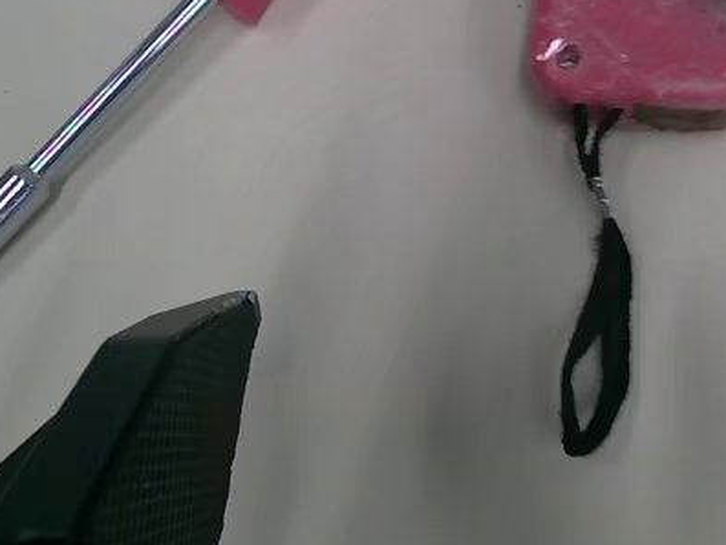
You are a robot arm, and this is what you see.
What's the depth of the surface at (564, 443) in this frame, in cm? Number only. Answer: 12.5
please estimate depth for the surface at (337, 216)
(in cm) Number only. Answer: 14.5
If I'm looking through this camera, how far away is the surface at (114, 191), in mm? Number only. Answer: 153
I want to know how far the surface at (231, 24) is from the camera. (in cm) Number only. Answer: 15.9
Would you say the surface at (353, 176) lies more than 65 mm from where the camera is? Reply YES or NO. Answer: YES
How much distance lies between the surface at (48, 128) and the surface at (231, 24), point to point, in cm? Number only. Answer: 4.5
